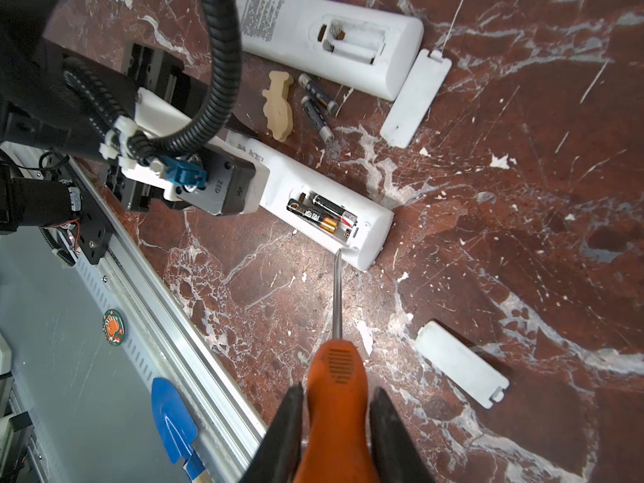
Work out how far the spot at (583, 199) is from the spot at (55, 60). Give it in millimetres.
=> 306 mm
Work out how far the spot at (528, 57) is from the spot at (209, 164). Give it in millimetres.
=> 204 mm
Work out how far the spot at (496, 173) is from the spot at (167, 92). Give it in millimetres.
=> 224 mm
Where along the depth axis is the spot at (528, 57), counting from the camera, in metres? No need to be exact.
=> 0.17 m
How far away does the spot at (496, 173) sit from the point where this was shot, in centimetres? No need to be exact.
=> 18 cm
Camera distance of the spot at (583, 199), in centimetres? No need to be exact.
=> 16 cm
